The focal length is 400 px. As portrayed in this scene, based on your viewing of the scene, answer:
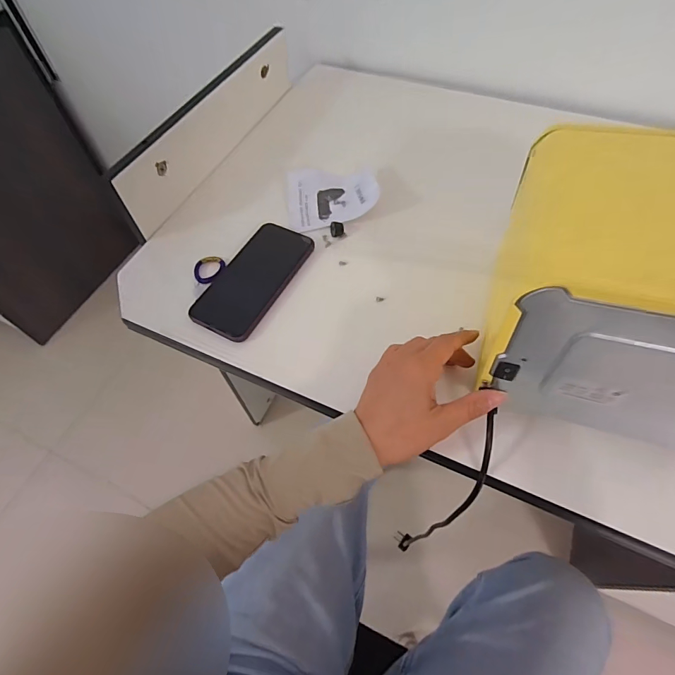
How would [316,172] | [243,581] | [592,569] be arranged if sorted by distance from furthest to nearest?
[592,569]
[316,172]
[243,581]

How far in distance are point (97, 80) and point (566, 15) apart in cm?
125.8

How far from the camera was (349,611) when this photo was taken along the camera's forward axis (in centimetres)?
51.8

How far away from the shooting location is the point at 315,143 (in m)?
0.601

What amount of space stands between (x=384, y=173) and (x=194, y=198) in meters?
0.266

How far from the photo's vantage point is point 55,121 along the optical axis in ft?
3.633

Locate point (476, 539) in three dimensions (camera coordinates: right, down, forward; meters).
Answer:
(0.321, 0.465, 0.937)

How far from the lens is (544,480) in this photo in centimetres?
34.7

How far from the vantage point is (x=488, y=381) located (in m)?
0.338

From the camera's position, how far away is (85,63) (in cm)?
112.8

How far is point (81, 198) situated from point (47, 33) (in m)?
0.492

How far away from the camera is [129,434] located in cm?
132.7

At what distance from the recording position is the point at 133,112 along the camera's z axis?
1.349 meters

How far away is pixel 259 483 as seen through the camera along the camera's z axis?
31.1 cm

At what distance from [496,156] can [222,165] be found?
0.393 m

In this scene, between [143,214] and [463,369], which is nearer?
[463,369]

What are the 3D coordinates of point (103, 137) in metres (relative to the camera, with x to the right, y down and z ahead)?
(-0.783, -0.670, 1.295)

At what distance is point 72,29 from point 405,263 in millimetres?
1235

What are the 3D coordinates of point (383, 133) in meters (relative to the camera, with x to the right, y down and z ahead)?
(0.072, -0.321, 0.619)

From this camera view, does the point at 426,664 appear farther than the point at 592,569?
No

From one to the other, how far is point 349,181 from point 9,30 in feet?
3.132

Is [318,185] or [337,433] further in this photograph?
[318,185]

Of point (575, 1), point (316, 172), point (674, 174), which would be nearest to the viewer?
point (674, 174)
